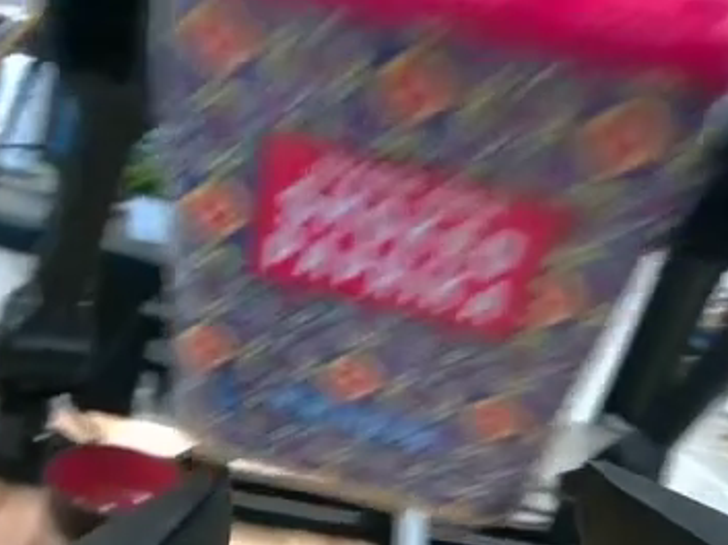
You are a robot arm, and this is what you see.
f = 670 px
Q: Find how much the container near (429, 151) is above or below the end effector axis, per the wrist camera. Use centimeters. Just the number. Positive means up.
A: 5.3
